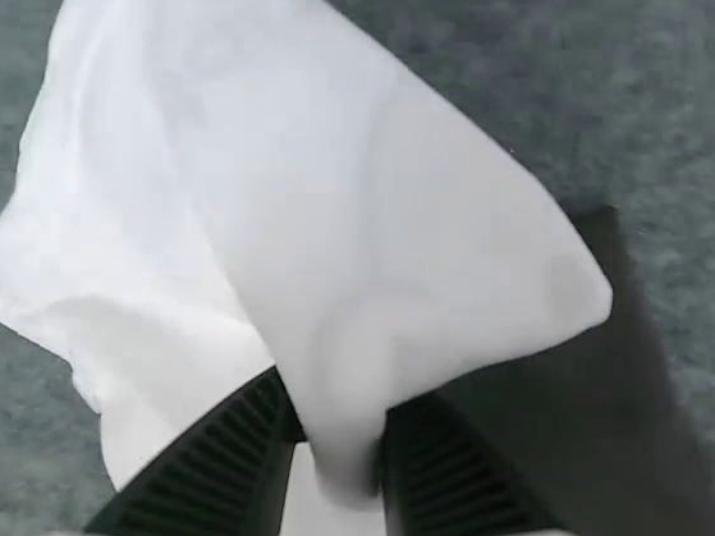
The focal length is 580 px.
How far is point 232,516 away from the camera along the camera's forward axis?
0.279 feet

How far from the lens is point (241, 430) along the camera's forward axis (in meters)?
0.10

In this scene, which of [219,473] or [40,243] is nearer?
[219,473]

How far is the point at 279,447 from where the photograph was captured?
0.10 metres

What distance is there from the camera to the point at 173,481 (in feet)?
0.29

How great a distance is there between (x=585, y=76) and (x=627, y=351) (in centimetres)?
10.0

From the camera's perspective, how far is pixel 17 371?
21.1 centimetres

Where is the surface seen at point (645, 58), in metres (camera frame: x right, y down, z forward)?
(0.106, -0.077, 0.210)

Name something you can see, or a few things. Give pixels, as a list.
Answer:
- white shirt (317, 224)

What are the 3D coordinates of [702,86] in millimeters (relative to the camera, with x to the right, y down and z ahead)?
(127, -67, 209)

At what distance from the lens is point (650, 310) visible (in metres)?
0.21

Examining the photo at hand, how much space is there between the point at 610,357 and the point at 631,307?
0.061ft

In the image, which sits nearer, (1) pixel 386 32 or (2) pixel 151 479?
(2) pixel 151 479

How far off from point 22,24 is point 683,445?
0.28 m

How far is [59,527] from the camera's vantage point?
210 millimetres

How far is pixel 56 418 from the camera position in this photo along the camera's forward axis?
0.691 feet

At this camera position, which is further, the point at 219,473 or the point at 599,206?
the point at 599,206

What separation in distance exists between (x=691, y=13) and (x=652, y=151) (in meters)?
0.05
